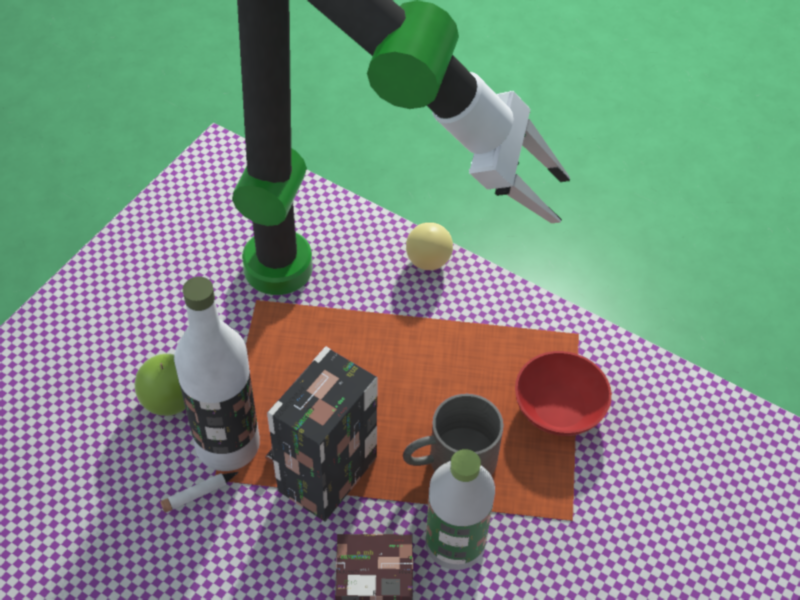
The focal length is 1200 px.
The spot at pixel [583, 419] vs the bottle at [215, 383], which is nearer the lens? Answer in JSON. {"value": "bottle at [215, 383]"}
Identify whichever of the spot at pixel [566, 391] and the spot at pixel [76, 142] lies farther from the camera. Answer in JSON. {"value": "spot at pixel [76, 142]"}
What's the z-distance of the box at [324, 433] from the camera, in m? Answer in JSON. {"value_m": 1.22}
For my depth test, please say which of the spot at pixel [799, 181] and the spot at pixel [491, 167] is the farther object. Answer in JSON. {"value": "spot at pixel [799, 181]"}
